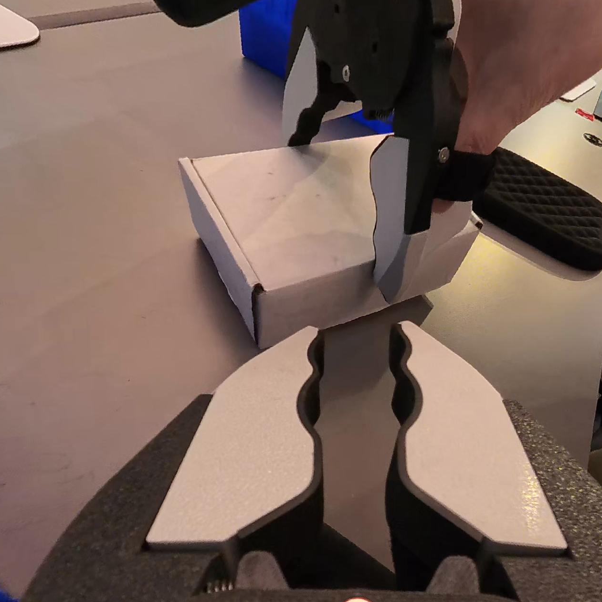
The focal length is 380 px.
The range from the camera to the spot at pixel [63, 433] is 19.0cm.
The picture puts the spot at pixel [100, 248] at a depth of 26.9cm.
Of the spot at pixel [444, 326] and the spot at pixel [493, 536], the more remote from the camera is the spot at pixel [444, 326].
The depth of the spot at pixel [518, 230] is 35.1cm.
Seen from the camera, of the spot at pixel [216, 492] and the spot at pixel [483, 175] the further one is the spot at pixel [483, 175].
